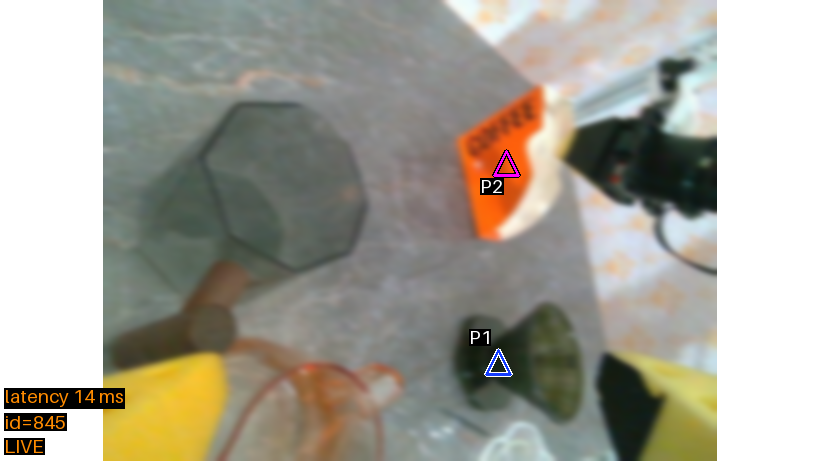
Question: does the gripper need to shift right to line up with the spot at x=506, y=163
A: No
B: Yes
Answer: B

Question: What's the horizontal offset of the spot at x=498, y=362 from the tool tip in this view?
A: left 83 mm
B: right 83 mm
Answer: B

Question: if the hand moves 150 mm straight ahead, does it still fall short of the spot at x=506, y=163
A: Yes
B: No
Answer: A

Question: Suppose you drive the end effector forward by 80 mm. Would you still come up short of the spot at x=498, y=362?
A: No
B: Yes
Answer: B

